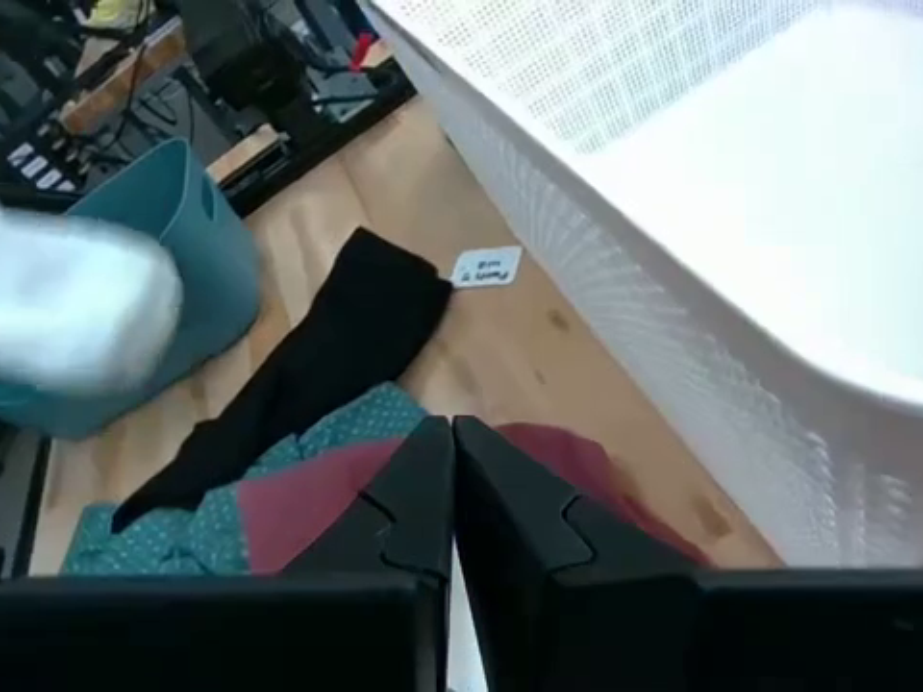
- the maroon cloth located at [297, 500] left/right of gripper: left
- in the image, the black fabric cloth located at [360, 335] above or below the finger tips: above
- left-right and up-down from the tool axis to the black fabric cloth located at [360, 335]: left by 4.0 centimeters, down by 8.8 centimeters
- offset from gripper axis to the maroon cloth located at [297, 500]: left by 5.6 centimeters, down by 10.0 centimeters
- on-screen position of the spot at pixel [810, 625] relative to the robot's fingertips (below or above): below
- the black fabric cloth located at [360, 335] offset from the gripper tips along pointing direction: 30.5 centimeters
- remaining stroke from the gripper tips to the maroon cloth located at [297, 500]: 13.1 centimeters
